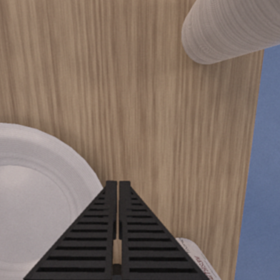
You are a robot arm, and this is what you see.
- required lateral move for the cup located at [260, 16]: right
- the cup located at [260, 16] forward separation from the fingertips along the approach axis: 4.2cm
